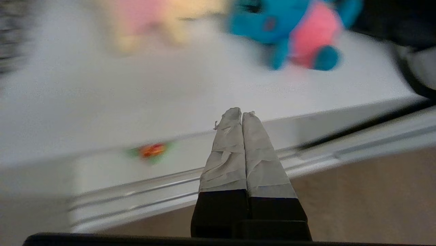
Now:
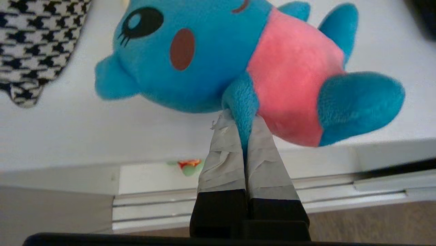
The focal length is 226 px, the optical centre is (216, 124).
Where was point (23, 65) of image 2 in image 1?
out of view
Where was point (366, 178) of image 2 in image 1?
[306, 148]
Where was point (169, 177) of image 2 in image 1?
[132, 168]
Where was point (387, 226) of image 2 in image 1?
[325, 186]
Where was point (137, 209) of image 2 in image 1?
[100, 204]
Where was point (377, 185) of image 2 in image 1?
[316, 152]
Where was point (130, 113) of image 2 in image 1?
[103, 101]
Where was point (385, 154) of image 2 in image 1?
[321, 127]
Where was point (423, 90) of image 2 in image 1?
[344, 70]
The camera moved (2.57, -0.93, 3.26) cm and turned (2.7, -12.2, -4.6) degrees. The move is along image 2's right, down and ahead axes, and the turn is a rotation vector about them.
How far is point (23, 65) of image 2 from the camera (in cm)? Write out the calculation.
Match in image 1: out of view, so can't triangulate
Depth by eye ≈ 22.3 cm
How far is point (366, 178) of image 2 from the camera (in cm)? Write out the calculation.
Match in image 1: (306, 148)
Lens distortion: small
With the camera's turn undone = (306, 148) rotated by (-2.7, 12.2, 4.6) degrees = (366, 173)
Parallax in y = 173 − 178 = -5 px, too small to triangulate
Depth by eye ≈ 68.9 cm
